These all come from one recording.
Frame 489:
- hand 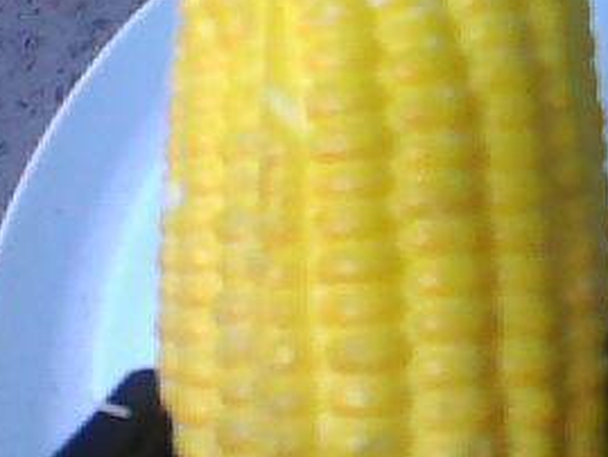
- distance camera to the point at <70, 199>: 22.0 cm
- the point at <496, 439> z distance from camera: 9.0 cm
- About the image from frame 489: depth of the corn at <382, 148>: 9.2 cm
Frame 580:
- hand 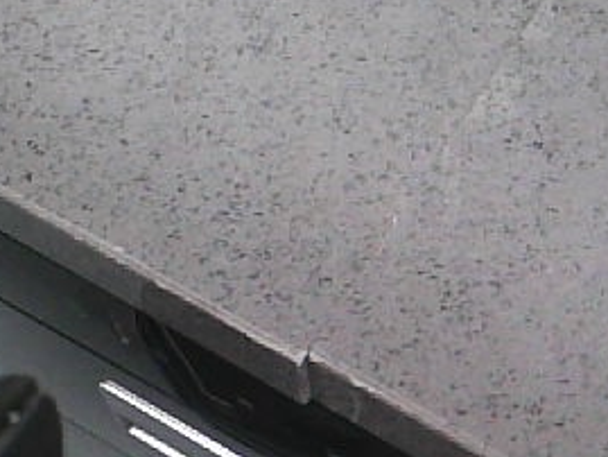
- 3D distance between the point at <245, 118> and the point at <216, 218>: 4.3 cm
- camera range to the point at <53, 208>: 39.6 cm
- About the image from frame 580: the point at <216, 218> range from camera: 39.1 cm
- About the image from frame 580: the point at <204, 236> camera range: 38.7 cm
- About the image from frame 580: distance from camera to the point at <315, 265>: 38.0 cm
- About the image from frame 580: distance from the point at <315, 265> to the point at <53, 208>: 9.5 cm
